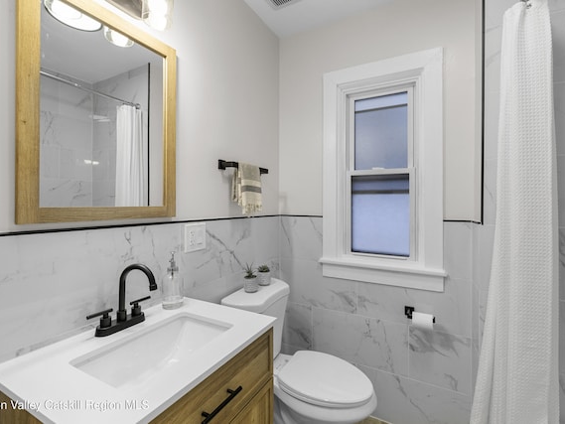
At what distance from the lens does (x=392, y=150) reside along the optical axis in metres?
1.88

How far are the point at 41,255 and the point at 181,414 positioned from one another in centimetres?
62

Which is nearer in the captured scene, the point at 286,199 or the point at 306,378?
the point at 306,378

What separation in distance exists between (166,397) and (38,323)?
512 millimetres

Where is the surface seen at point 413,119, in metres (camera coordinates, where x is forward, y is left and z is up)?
(1.80, -0.82, 0.57)

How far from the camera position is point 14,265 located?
2.69ft

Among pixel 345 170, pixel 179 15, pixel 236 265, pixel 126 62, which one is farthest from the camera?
pixel 345 170

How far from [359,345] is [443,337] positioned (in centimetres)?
49

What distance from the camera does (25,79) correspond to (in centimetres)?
83

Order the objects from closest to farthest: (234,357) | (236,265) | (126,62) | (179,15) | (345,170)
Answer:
(234,357), (126,62), (179,15), (236,265), (345,170)

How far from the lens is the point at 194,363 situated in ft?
2.66

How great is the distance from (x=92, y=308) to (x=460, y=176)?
1806 millimetres

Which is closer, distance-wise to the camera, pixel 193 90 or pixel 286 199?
pixel 193 90

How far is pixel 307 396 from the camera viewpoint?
1327 mm

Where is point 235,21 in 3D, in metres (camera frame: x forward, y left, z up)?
(1.72, 0.28, 1.13)

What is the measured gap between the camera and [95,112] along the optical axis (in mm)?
1028

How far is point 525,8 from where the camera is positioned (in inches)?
44.6

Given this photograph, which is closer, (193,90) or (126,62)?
(126,62)

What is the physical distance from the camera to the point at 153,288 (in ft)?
3.26

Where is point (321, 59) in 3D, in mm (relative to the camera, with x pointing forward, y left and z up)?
(1986, -267, 1048)

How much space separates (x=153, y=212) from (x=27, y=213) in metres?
0.41

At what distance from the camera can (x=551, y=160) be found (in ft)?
3.54

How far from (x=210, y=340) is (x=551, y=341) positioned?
1.27 meters
